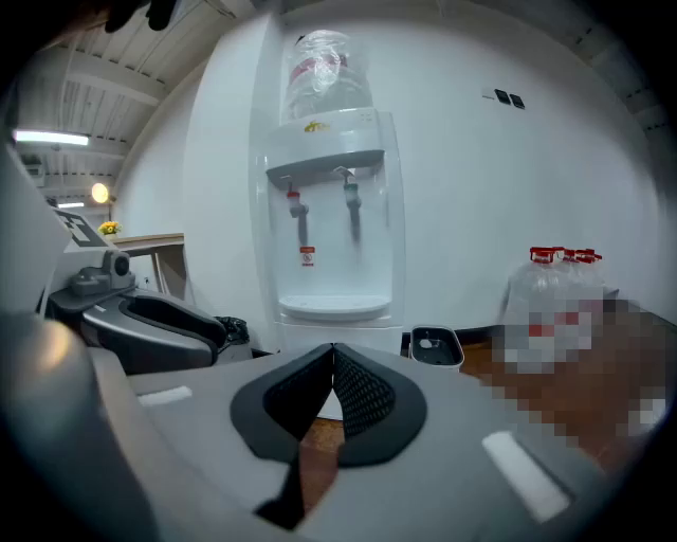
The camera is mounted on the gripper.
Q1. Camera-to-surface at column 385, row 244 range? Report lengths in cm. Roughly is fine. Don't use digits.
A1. twenty-eight centimetres

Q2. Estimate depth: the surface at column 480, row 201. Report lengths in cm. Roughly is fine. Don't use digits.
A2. fifty centimetres

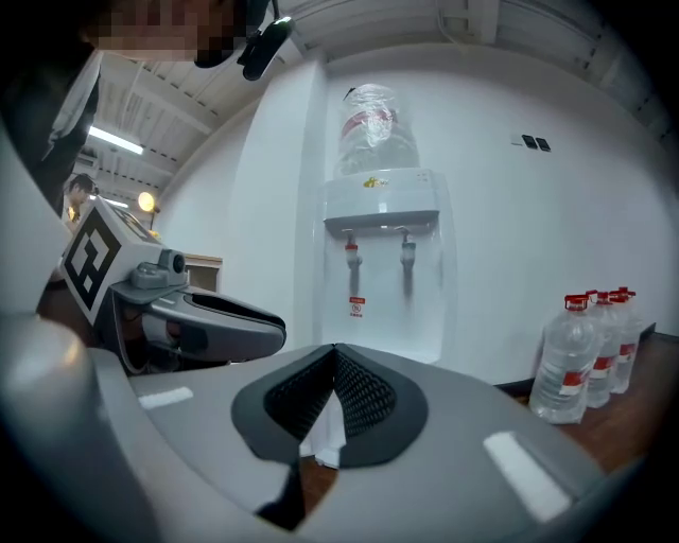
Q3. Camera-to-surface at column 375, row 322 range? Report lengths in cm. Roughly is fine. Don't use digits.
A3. thirty-two centimetres

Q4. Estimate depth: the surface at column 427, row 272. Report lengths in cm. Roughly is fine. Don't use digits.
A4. twenty-nine centimetres

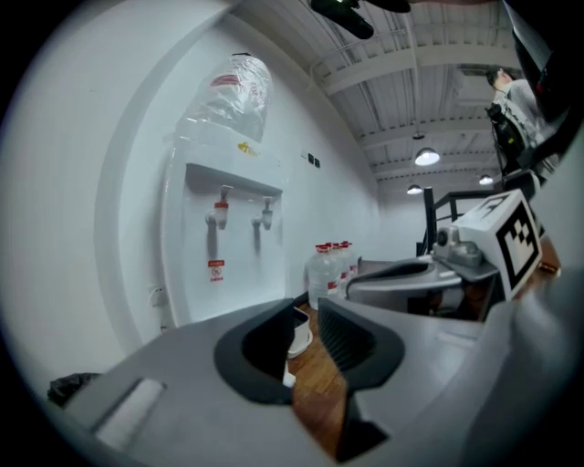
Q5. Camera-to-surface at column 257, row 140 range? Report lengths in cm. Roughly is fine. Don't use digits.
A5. thirty-eight centimetres

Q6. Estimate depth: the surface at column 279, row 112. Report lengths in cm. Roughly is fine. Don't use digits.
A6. ninety-five centimetres

